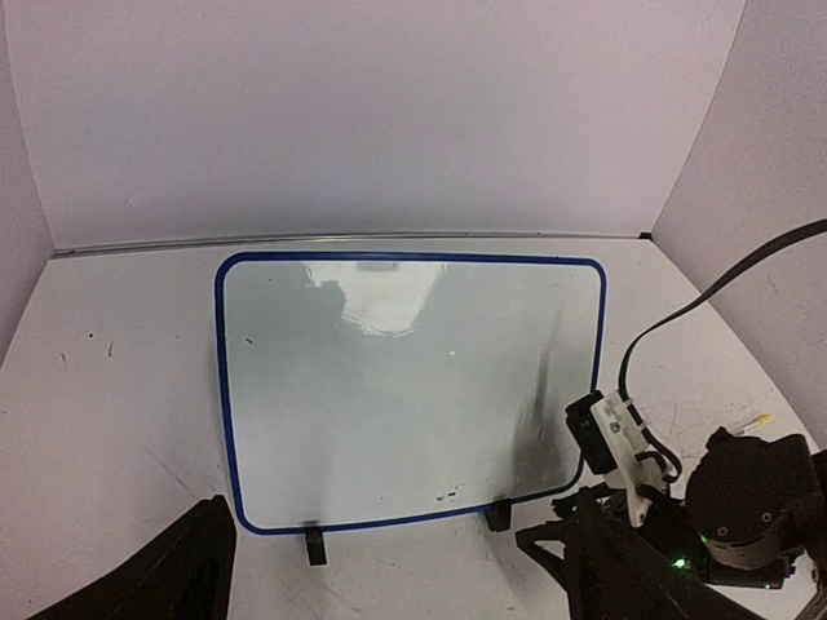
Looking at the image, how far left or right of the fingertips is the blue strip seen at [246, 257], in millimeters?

100 left

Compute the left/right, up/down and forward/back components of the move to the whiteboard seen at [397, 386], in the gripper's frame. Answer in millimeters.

5 left / 97 down / 187 forward

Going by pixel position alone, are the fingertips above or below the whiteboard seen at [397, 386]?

Below

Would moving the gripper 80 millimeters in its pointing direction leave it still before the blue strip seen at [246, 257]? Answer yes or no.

Yes

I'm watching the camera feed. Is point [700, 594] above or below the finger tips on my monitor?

Below

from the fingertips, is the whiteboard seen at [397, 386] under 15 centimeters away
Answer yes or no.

No

